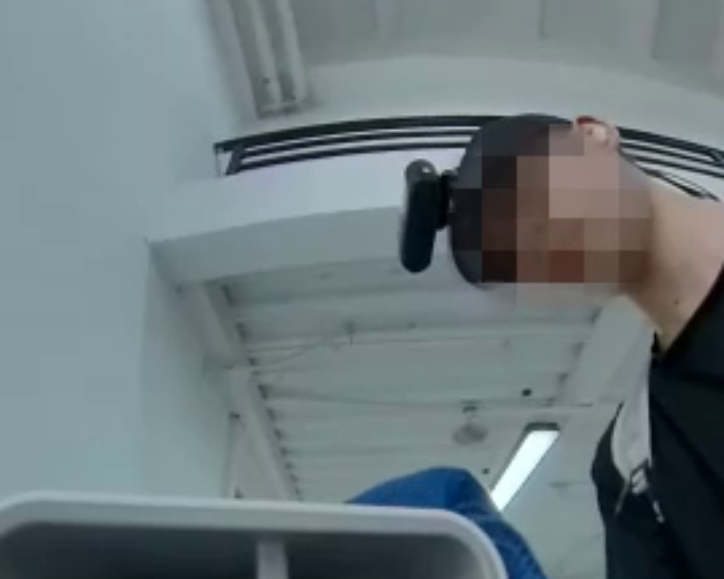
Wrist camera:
Input: Find the distance between pixel (152, 391) and the camera. Give it in centimeters. No need to be exact. Number only.
Output: 117
Input: Does the camera see pixel (445, 267) at a greater distance than pixel (518, 397)? Return a boolean.
Output: false
Input: Which is closest to the camera between pixel (553, 418) and pixel (187, 351)?
Output: pixel (187, 351)
Input: Which one's nearer, pixel (205, 149) or pixel (437, 160)?
Output: pixel (437, 160)
Input: How far is pixel (205, 149) to pixel (187, 351)? Give it in centimeters. No need to be exact. Number only.
Output: 119
